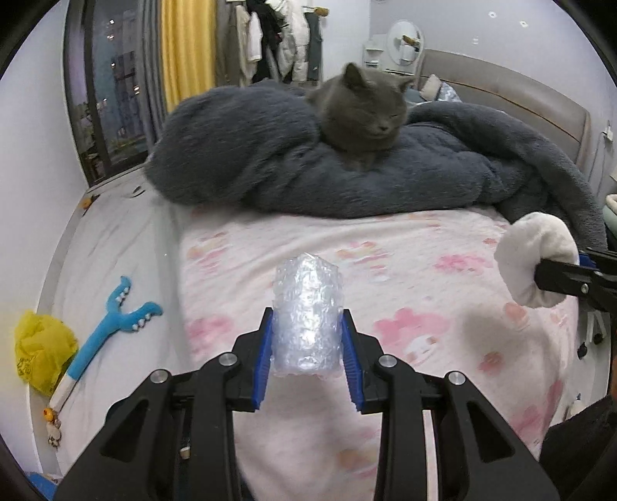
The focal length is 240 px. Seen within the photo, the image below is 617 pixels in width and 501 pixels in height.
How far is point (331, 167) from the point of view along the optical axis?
27.5 centimetres

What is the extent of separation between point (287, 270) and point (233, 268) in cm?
10.9

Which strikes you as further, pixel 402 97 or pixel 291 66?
pixel 291 66

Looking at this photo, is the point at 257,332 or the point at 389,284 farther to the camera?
the point at 389,284

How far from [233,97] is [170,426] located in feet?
0.908

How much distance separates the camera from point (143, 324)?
2.044 ft

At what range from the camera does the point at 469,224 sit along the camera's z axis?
0.293 m

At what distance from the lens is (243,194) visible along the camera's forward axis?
0.253m

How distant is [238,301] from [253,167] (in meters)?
0.139

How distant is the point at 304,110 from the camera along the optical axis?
252mm

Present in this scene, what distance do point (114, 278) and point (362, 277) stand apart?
1.039 metres

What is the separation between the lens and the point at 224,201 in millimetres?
259

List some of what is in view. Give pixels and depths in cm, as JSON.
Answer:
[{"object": "cat", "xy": [360, 117], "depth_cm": 26.1}, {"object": "blue toy", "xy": [112, 328], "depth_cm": 57.3}, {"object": "pink sheet", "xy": [405, 292], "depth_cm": 19.2}, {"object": "fluffy grey blanket", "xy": [405, 180], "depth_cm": 27.9}]

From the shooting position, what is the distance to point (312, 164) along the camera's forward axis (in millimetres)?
270

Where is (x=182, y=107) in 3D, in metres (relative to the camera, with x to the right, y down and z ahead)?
(-0.132, -0.158, 0.191)

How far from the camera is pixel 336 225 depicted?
257 mm

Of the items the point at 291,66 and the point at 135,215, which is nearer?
the point at 135,215

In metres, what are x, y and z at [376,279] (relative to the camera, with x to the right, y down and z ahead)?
(0.062, 0.021, 0.205)
